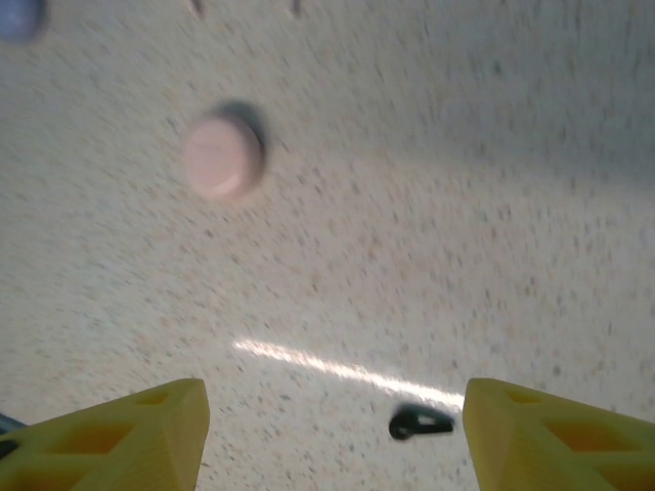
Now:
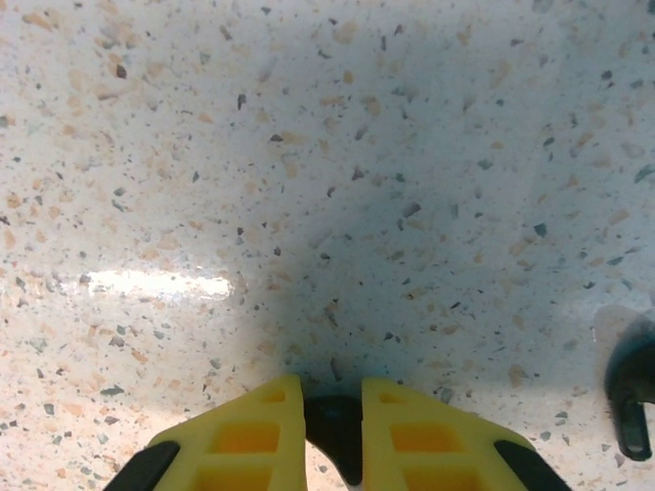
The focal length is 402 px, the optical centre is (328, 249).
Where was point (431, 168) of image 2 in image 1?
[412, 334]
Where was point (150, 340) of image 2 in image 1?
[305, 378]
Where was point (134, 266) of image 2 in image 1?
[305, 349]
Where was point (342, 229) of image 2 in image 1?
[379, 350]
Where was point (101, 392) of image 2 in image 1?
[282, 396]
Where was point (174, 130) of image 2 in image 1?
[328, 307]
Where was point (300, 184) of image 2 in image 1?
[366, 332]
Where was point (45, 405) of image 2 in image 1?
[260, 397]
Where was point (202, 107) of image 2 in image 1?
[338, 302]
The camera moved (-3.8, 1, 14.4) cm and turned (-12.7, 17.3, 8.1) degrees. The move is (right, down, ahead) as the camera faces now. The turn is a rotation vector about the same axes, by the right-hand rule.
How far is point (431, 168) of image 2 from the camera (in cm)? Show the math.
Match in image 1: (412, 334)
Lens distortion: small
Corrected for the turn = (412, 334) rotated by (12.7, -17.3, -8.1) degrees = (293, 239)
Shift in x = 293 − 431 = -138 px
Pixels from centre = 293 − 328 = -35 px
Depth = (focal length × move right − pixels from centre × move ahead) ÷ shift = (402 × (-3.8) − (-35) × 14.4) ÷ (-138) = (-1527.6 − (-504)) ÷ (-138) = -1023.6 ÷ (-138) = 7.4 cm
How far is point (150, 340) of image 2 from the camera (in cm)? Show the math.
Match in image 1: (305, 378)
Lens distortion: small
Corrected for the turn = (305, 378) rotated by (12.7, -17.3, -8.1) degrees = (194, 300)
Shift in x = 194 − 150 = 44 px
Pixels from centre = 194 − 328 = -134 px
Depth = (focal length × move right − pixels from centre × move ahead) ÷ shift = (402 × (-3.8) − (-134) × 14.4) ÷ 44 = (-1527.6 − (-1929.6)) ÷ 44 = 402 ÷ 44 = 9.1 cm
